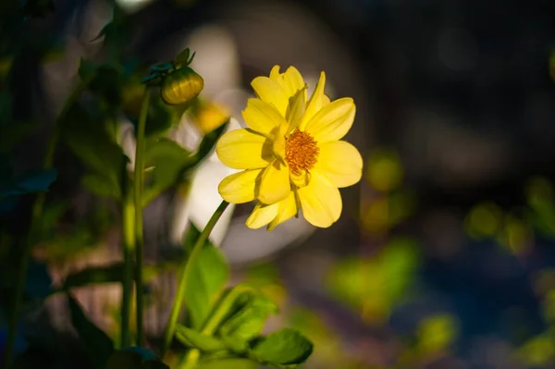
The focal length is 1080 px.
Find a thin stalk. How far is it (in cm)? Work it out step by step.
Location: (139, 214)
Edges: (139, 345), (146, 86)
Size in pixels = √((146 - 139)² + (345 - 86)²) = 259 px
Real size ≈ 13.6 cm
Depth = focal length · real size / size in pixels = 1080 · 13.6 / 259 = 56.7 cm
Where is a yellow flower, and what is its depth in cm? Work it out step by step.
Location: (290, 153)
Edges: (279, 223), (298, 71)
Size in pixels = √((298 - 279)² + (223 - 71)²) = 153 px
Real size ≈ 7.8 cm
Depth = focal length · real size / size in pixels = 1080 · 7.8 / 153 = 55.1 cm
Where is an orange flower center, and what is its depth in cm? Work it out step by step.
Location: (301, 152)
Edges: (301, 131), (301, 174)
Size in pixels = 174 - 131 = 43 px
Real size ≈ 2.2 cm
Depth = focal length · real size / size in pixels = 1080 · 2.2 / 43 = 55.3 cm
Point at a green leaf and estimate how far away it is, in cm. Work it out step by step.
Location: (204, 280)
Edges: (198, 230), (199, 329)
Size in pixels = √((199 - 198)² + (329 - 230)²) = 99 px
Real size ≈ 5.8 cm
Depth = focal length · real size / size in pixels = 1080 · 5.8 / 99 = 63.3 cm
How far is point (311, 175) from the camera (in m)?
0.565
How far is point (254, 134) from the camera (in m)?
0.547
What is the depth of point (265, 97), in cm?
54.3
